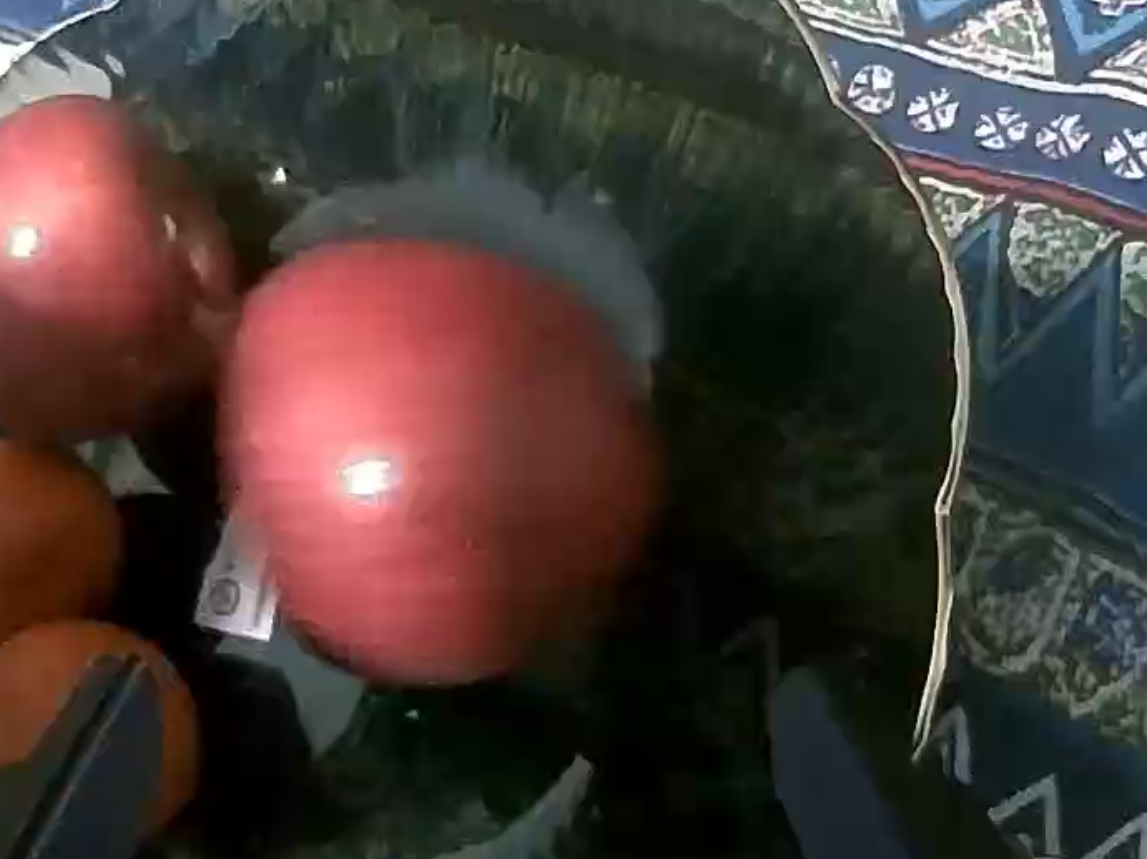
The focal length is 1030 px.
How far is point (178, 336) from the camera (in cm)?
19.1
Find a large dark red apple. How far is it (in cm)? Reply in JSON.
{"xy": [439, 442], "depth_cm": 12.9}
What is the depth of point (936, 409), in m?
0.120
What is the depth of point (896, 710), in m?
0.098
